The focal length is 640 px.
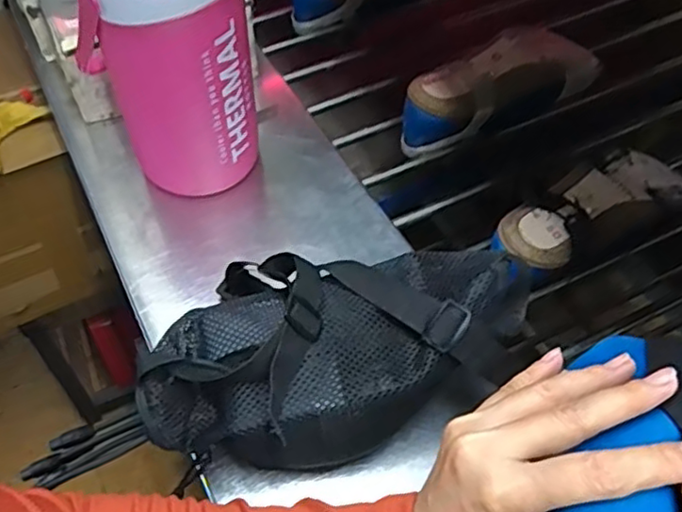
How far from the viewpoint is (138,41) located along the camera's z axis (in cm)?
46.2

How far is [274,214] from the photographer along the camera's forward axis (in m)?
0.594

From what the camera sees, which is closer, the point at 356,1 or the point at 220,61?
the point at 220,61

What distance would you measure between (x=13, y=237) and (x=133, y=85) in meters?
0.410

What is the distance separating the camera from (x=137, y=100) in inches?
20.63

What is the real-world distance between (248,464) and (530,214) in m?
0.321

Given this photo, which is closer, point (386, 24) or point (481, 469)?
point (481, 469)

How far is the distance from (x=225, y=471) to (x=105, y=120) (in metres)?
0.406

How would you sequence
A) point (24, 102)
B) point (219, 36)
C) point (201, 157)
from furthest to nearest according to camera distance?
point (24, 102), point (201, 157), point (219, 36)

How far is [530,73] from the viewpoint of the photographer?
68.9cm

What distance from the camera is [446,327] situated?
39.6cm

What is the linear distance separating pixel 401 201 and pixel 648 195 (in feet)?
0.949

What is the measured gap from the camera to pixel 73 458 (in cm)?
44.2

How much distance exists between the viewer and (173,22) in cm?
44.4

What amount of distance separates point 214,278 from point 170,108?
145 mm

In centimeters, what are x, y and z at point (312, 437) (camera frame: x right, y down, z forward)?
(-1.8, 11.3, 39.5)

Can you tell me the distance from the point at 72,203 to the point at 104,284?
193 mm

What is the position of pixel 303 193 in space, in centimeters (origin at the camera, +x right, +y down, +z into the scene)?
(-3.6, -5.8, 60.3)

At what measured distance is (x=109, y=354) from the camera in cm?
113.2

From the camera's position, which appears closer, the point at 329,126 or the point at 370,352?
the point at 370,352

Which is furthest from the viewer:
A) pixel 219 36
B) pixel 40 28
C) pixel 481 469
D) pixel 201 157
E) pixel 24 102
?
pixel 24 102

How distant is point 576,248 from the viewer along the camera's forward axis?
588mm

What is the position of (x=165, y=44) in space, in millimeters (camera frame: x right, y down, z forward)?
(-128, -153, 461)
